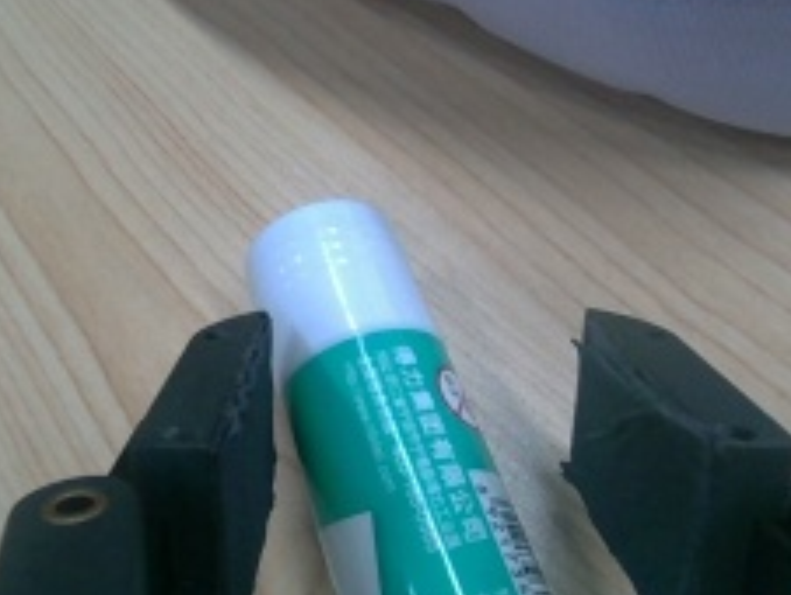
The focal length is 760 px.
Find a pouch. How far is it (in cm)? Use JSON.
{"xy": [708, 33], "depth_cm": 12.2}
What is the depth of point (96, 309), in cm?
14.2
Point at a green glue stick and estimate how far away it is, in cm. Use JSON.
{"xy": [393, 484], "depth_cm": 8.1}
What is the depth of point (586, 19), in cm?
13.1
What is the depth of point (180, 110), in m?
0.17
